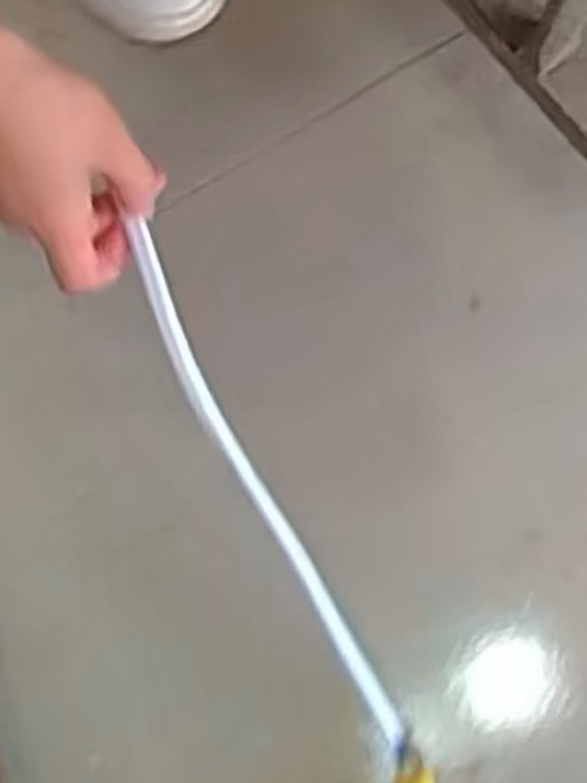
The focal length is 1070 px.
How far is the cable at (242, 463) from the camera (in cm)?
52.9
